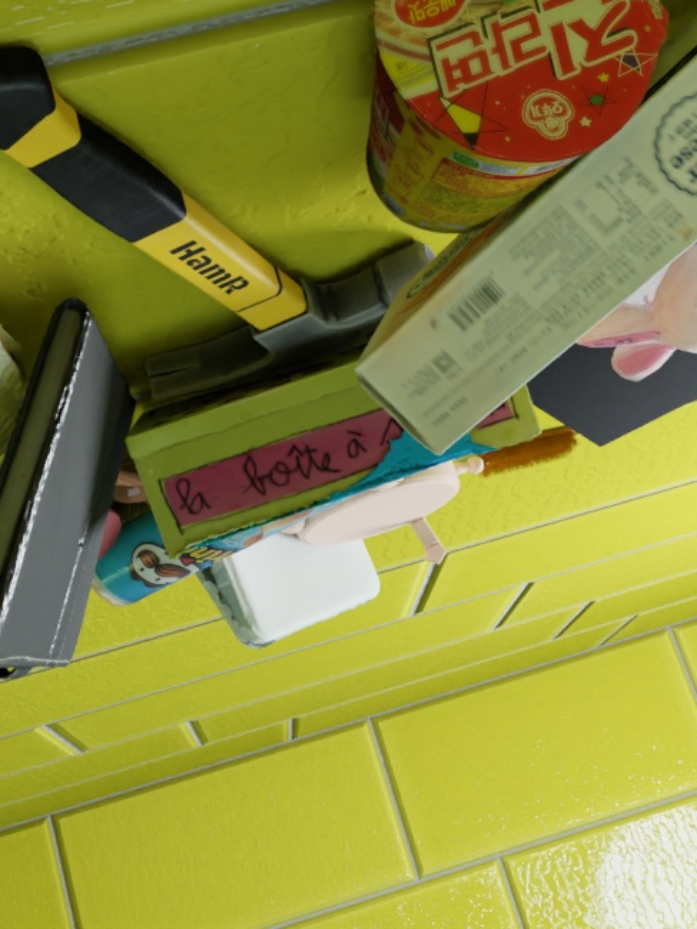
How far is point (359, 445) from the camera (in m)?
0.719
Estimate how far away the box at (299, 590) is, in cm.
103.3
